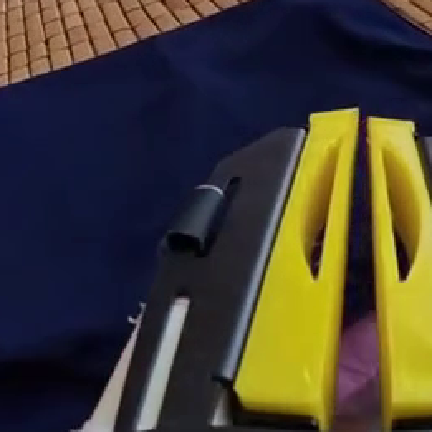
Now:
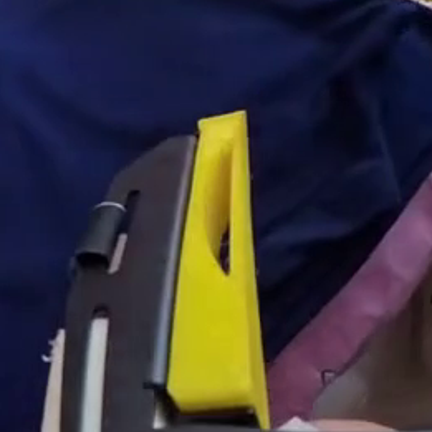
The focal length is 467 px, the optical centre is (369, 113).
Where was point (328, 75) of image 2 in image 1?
out of view
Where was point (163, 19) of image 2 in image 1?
[319, 76]
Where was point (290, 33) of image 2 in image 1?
[413, 97]
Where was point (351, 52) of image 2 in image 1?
out of view
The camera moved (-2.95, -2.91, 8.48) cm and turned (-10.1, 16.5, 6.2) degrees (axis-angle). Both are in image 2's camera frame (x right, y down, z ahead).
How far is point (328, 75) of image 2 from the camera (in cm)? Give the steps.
In image 1: out of view, so can't triangulate
Depth ≈ 27.8 cm
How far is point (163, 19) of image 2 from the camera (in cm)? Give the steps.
In image 1: (319, 76)
Lens distortion: too large to triangulate
Depth ≈ 28.1 cm
